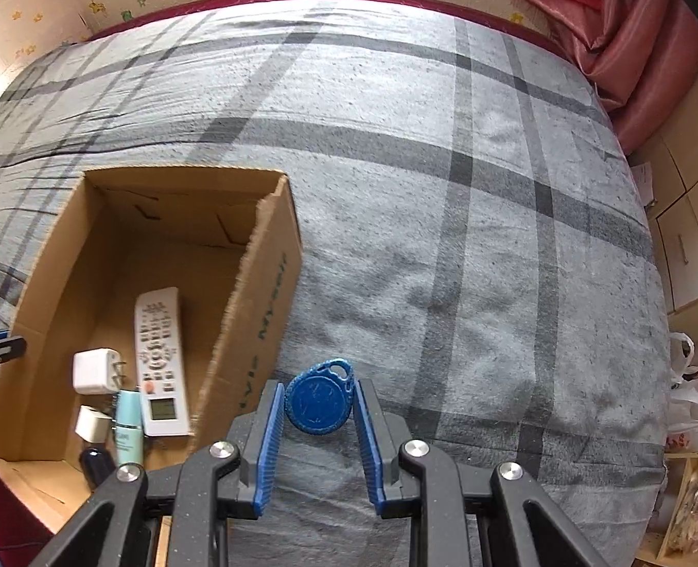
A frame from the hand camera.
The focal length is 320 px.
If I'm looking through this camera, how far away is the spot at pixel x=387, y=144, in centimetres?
around 35.5 centimetres
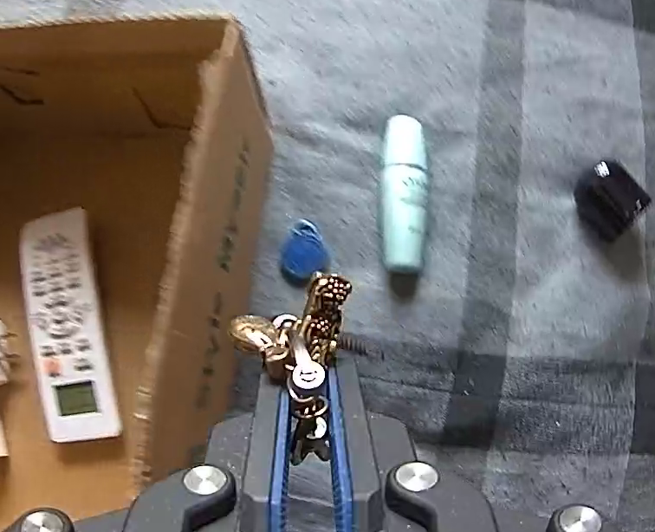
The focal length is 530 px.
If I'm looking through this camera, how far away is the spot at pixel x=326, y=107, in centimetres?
around 31.6 centimetres
